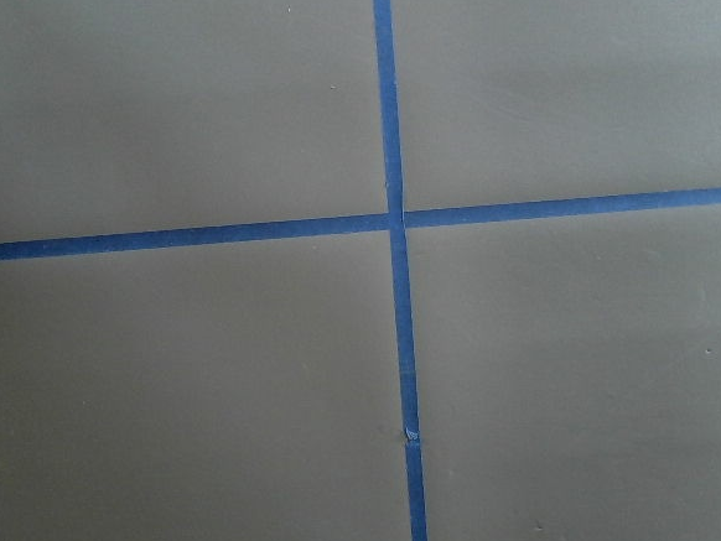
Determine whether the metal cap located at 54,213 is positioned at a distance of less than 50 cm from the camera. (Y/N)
There isn't a metal cap in this view.
